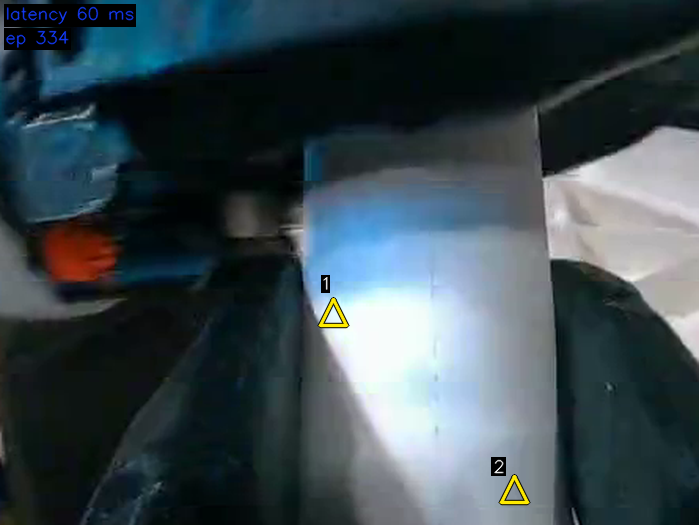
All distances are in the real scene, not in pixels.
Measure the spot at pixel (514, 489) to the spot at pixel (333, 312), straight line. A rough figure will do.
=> approx. 35 mm
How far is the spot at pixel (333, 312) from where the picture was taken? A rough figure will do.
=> approx. 92 mm
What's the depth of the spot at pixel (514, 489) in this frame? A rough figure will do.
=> approx. 85 mm
